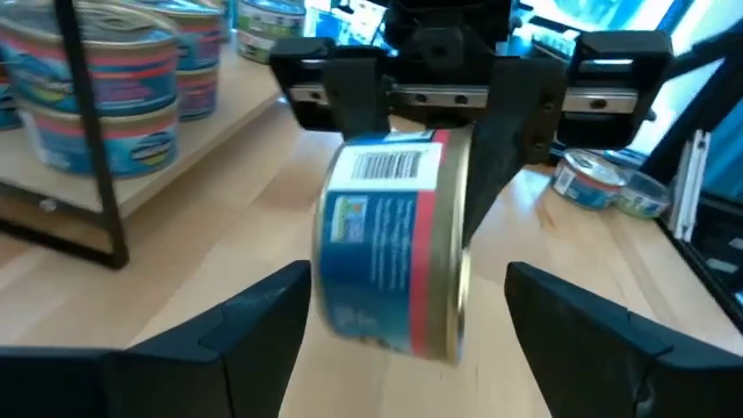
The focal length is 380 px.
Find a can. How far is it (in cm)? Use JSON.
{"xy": [390, 266], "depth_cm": 10.1}
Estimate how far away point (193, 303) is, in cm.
23.1
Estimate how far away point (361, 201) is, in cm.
10.8
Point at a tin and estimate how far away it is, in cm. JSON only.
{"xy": [589, 180], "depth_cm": 45.9}
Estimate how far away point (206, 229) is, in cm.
28.3
